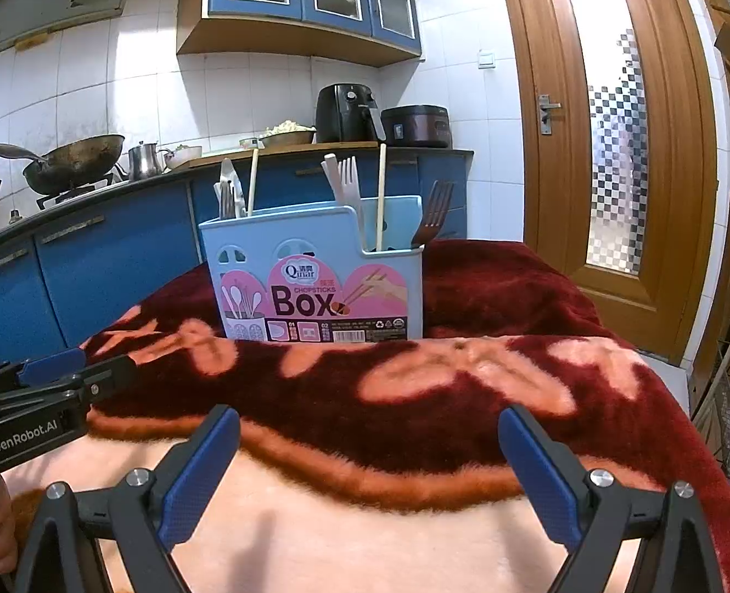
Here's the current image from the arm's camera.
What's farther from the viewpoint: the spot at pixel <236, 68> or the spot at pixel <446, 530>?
The spot at pixel <236, 68>

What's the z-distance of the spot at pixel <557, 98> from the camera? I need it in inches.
41.0 inches

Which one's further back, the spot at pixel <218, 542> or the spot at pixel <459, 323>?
The spot at pixel <459, 323>

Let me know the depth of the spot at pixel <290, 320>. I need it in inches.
10.9 inches

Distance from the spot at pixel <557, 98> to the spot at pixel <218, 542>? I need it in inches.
61.7 inches

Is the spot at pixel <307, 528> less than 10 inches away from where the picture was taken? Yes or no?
Yes

